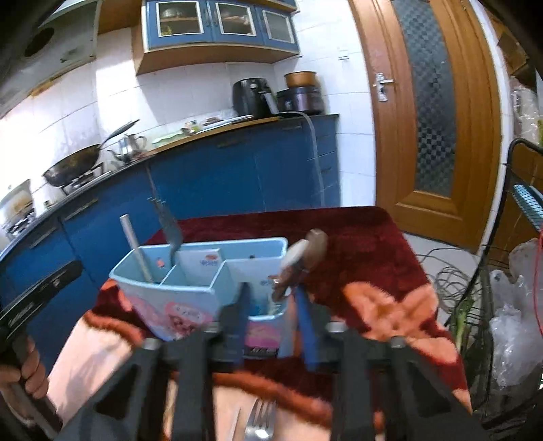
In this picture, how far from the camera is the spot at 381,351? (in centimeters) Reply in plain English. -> From the lens, the spot at 381,351 is about 6.2 cm away.
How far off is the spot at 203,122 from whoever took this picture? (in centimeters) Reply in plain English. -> Looking through the camera, the spot at 203,122 is about 114.4 cm away.
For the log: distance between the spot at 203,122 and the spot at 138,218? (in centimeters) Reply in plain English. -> The straight-line distance between the spot at 203,122 and the spot at 138,218 is 83.8 cm.
